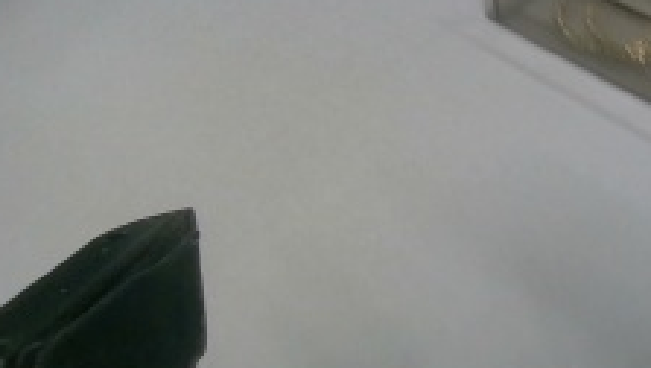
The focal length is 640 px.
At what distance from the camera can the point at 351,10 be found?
0.826ft

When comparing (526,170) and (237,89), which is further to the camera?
(237,89)

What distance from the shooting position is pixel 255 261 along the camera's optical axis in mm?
185

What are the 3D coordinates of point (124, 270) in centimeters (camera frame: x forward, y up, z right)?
(7.3, -0.9, -2.1)

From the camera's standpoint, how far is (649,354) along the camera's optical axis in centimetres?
13.5

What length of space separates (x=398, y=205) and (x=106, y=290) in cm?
12.2

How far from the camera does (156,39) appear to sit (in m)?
0.271

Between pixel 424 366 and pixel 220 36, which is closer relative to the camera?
pixel 424 366

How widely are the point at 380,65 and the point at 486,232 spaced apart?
0.082 metres

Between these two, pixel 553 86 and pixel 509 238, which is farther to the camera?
pixel 553 86

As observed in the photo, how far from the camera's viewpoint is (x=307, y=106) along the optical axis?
0.728 feet

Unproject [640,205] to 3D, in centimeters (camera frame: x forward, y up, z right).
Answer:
(16.1, -0.6, 8.5)

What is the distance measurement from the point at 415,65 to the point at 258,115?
0.187 ft

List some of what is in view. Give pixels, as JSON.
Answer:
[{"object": "gold chain", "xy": [640, 7]}]

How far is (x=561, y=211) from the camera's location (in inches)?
6.57

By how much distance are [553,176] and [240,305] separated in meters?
0.094

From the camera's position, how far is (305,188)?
19.8 centimetres

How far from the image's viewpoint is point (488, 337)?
0.150 meters
